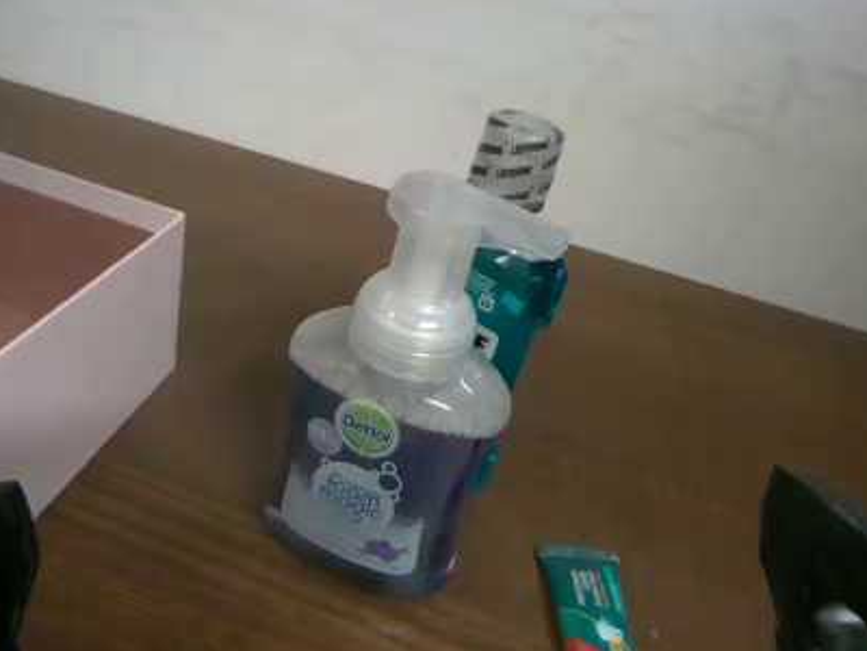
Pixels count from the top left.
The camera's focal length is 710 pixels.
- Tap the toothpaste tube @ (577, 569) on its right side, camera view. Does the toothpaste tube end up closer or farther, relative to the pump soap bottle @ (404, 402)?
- closer
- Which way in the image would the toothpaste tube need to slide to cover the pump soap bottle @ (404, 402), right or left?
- left
